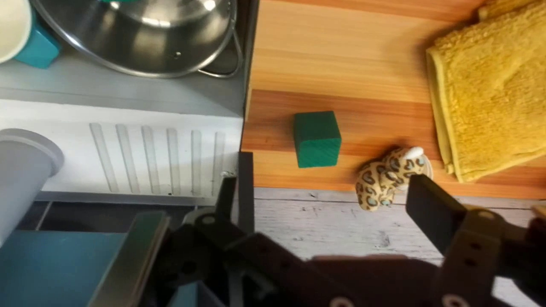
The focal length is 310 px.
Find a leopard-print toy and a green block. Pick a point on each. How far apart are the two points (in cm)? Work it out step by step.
Leopard-print toy: pixel (371, 185), depth ≈ 25.7 cm
Green block: pixel (318, 138), depth ≈ 21.2 cm
Offset in the image plane ≈ 6.2 cm
Depth offset = 25.7 − 21.2 = 4.5 cm
Straight-line distance = √(offset in the image plane² + depth offset²) = √(6.2² + 4.5²) = 7.7 cm
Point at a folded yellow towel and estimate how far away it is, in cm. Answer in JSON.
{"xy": [491, 89], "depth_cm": 20.6}
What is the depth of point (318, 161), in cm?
22.6
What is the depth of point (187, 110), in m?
0.227
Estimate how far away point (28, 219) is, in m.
0.263
